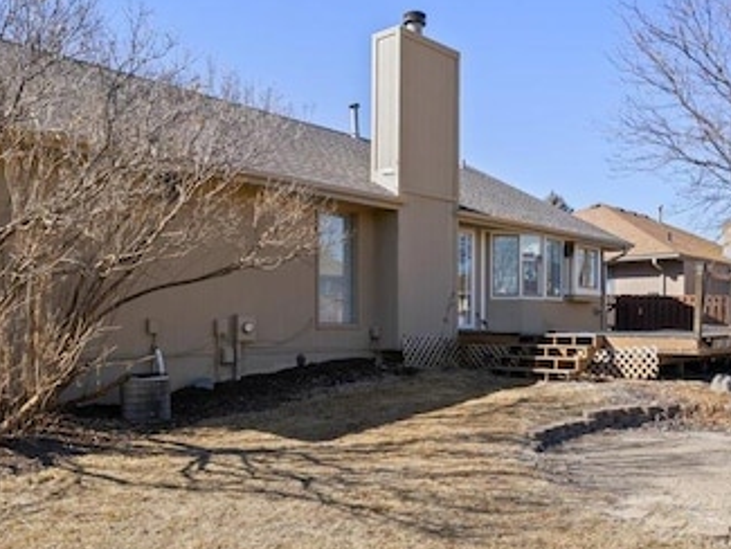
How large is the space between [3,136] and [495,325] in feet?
33.3

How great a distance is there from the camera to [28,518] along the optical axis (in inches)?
207

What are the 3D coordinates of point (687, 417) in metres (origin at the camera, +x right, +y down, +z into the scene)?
(3.98, 1.76, 9.52)

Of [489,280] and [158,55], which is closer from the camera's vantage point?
[158,55]

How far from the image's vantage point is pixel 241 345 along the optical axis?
36.3 ft

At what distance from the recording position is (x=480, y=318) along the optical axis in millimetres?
15223

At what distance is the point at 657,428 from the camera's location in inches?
350

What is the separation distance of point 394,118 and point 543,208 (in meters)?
6.32

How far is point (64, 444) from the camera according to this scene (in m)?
7.28

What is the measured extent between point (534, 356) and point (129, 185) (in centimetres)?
711

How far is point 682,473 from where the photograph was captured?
6.27 meters

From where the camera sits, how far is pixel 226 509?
17.1 feet

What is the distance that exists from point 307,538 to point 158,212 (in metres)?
4.74

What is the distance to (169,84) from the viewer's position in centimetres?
891

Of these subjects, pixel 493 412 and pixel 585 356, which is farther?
pixel 585 356

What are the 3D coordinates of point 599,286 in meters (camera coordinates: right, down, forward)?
(5.48, 0.29, 18.46)

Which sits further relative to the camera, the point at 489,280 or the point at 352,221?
the point at 489,280

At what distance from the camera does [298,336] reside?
38.7 ft

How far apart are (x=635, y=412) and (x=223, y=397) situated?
496 centimetres

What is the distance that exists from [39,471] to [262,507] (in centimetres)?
214

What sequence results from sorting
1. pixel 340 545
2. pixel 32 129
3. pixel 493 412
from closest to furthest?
pixel 340 545, pixel 32 129, pixel 493 412

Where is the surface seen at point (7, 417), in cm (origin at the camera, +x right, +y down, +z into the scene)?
(-302, 124, 721)

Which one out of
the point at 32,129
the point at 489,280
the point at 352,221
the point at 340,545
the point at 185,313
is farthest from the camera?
the point at 489,280
